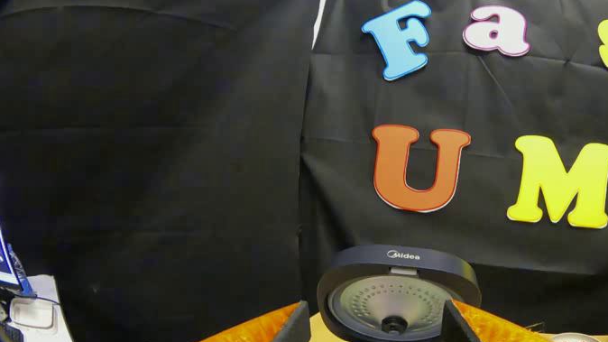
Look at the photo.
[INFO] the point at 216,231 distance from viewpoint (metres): 0.865
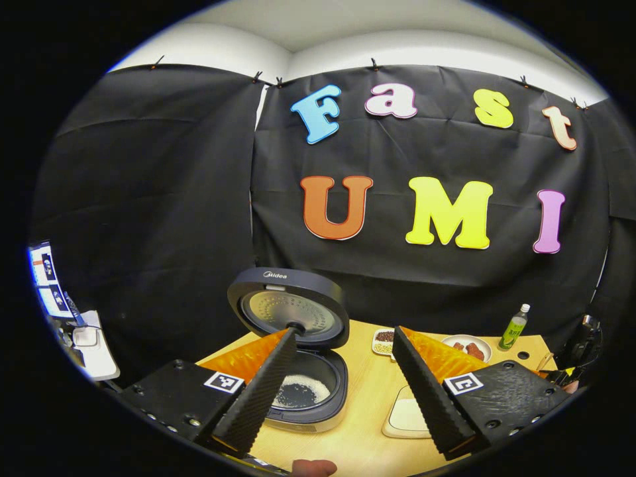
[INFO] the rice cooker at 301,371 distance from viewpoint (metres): 0.438
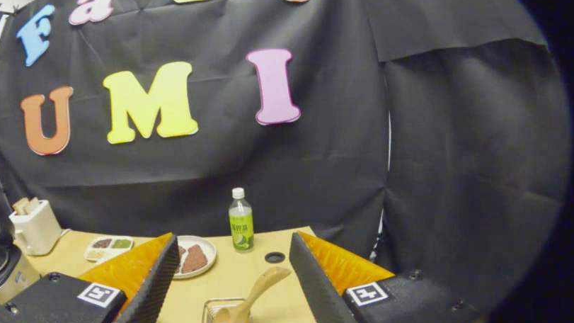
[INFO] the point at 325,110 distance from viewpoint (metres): 0.838
